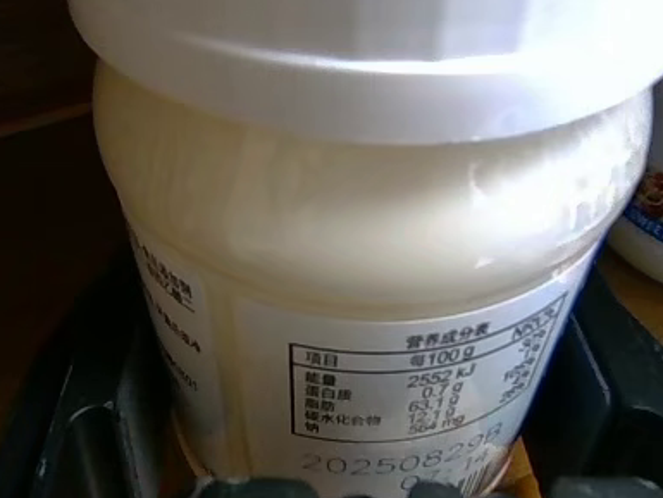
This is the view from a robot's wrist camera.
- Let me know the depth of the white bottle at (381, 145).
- 0.051 m
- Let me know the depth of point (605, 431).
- 0.072 m
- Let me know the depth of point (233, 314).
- 0.062 m
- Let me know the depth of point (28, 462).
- 0.064 m
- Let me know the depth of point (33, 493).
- 0.062 m
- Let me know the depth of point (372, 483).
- 0.077 m
